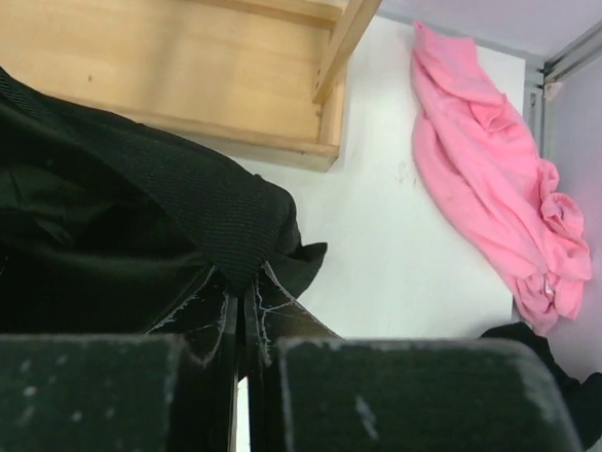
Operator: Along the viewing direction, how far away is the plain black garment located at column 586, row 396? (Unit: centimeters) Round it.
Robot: ~46 centimeters
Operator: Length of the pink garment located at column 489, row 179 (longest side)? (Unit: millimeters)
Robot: ~402 millimeters
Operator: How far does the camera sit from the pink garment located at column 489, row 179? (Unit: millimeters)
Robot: ~570 millimeters
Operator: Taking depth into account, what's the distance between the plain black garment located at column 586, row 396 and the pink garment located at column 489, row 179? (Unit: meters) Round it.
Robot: ~0.26 meters
